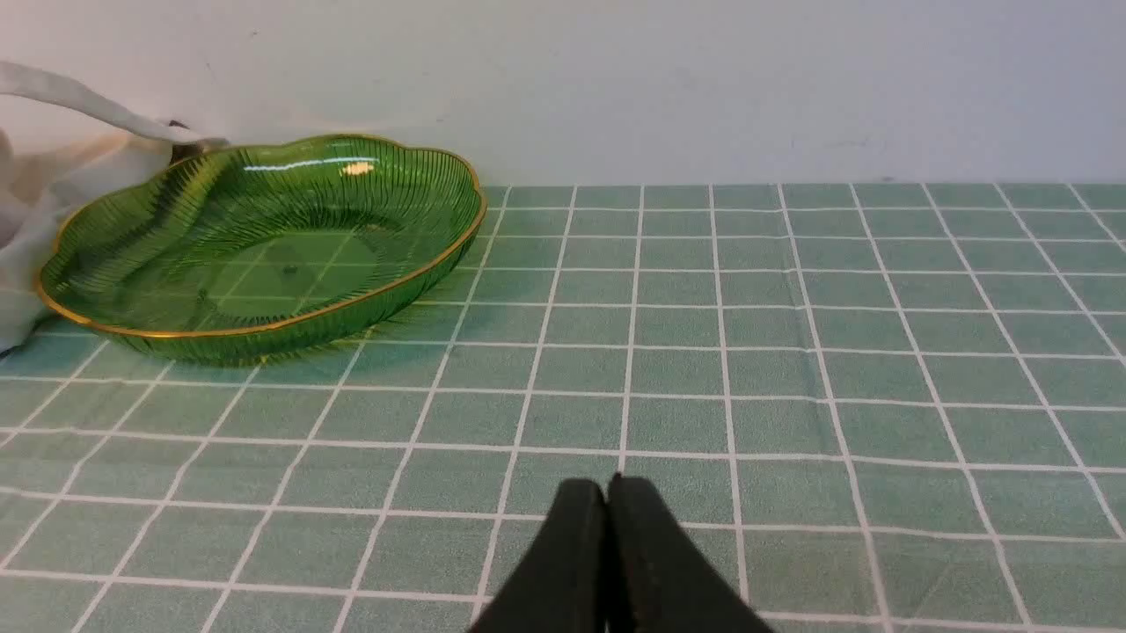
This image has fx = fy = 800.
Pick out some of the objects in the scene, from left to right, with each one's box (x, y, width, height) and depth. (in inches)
- white plastic object: [0, 61, 203, 292], 20.5 in
- green glass plate: [39, 135, 447, 229], 20.2 in

